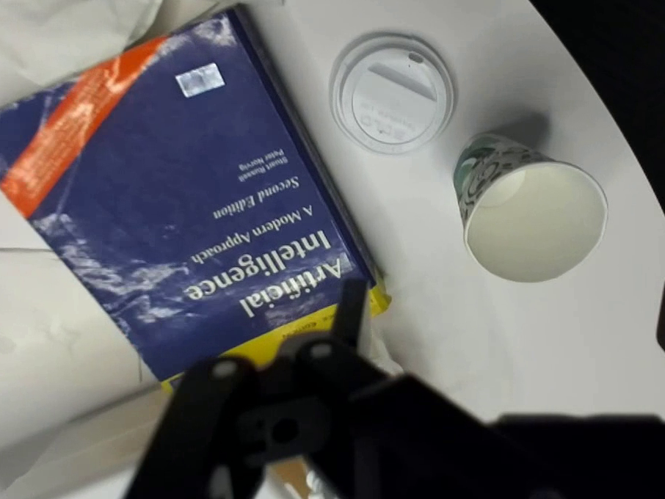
Prompt: 20 cm: is the lid at pixel 393,93 wider than that?
Response: No

Prompt: I want to know how far the book at pixel 172,190 is from the camera. Reply in plain English.
Response: It's about 35.1 cm away.

Prompt: dist the book at pixel 172,190 to the cup at pixel 531,208? Reply in plain English.
Response: My estimate is 23.5 cm.

Prompt: Give me the range from the camera to the lid at pixel 393,93. Reply in plain English.
Response: It's roughly 36.7 cm from the lens.

